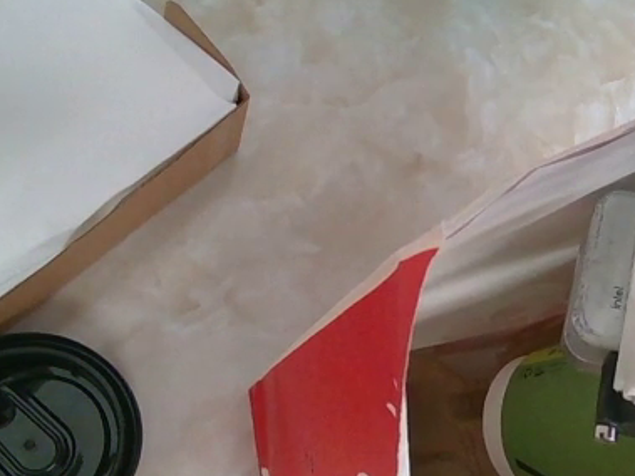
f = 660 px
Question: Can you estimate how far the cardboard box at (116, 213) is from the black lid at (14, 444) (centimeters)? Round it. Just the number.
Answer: 10

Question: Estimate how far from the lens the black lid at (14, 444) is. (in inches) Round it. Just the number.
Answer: 11

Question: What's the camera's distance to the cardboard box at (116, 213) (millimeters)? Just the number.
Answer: 297

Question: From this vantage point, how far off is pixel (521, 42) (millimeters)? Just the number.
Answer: 429

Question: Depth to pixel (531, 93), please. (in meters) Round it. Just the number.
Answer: 0.42

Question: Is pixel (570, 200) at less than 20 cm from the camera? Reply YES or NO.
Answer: YES

